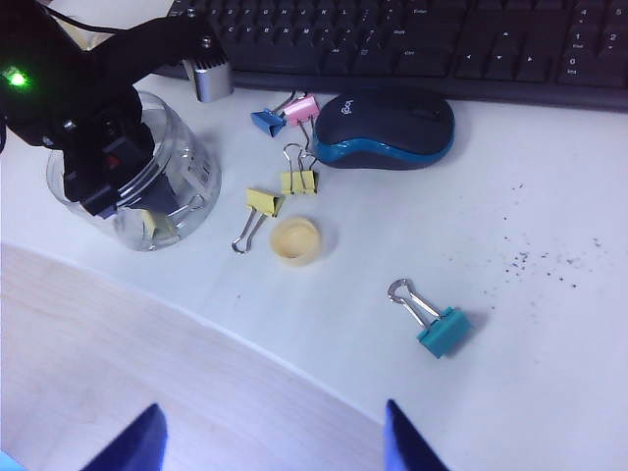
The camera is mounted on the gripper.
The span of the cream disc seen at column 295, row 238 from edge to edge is 3.3 cm.
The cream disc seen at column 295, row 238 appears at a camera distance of 30.0 cm.
